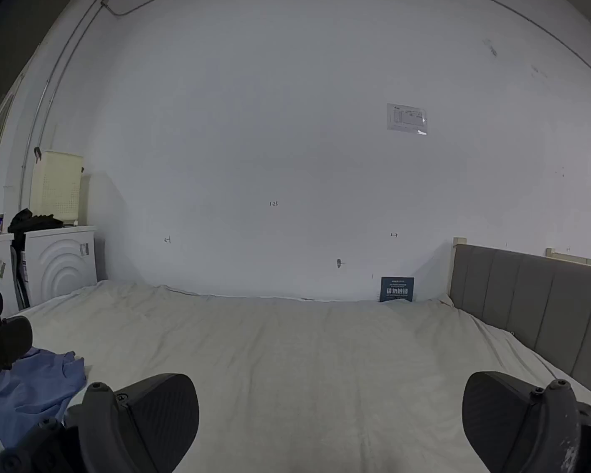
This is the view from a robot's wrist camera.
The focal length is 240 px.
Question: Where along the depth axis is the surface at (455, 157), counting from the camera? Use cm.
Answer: The camera is 106.0 centimeters from the surface at (455, 157).

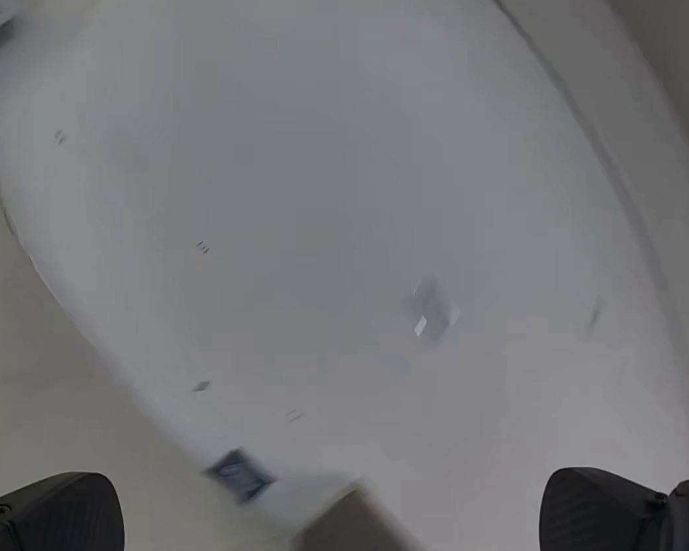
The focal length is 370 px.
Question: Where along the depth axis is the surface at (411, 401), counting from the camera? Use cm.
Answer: The camera is 132.7 centimeters from the surface at (411, 401).

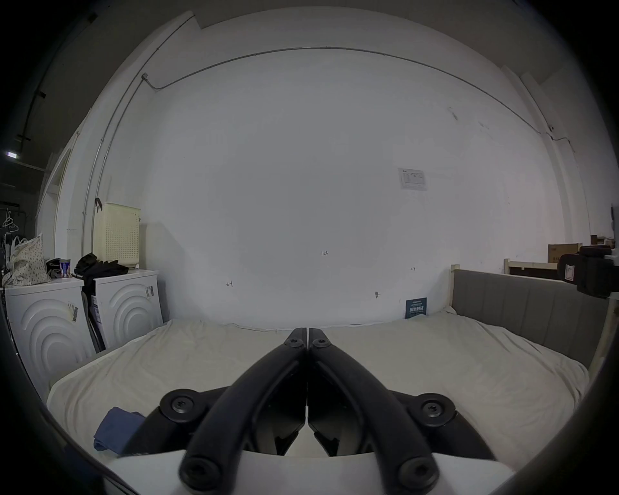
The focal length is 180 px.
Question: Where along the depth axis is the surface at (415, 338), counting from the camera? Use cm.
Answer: The camera is 76.7 centimeters from the surface at (415, 338).

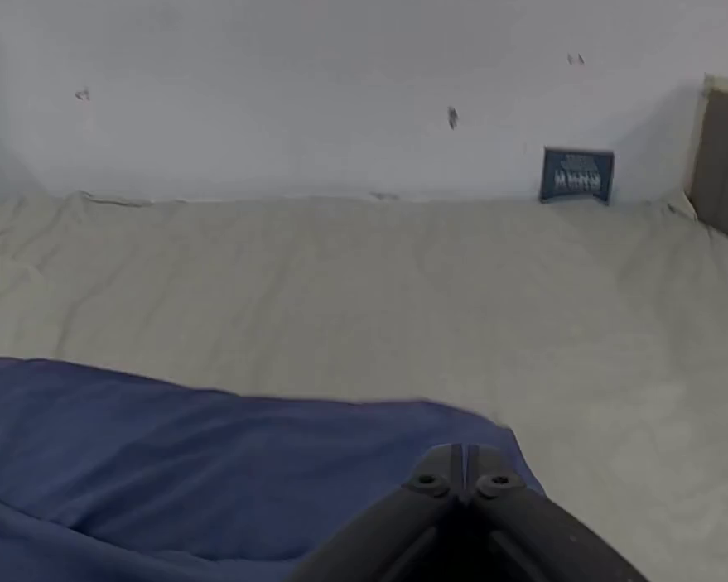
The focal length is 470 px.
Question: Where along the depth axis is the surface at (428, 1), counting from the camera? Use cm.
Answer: The camera is 88.2 centimeters from the surface at (428, 1).

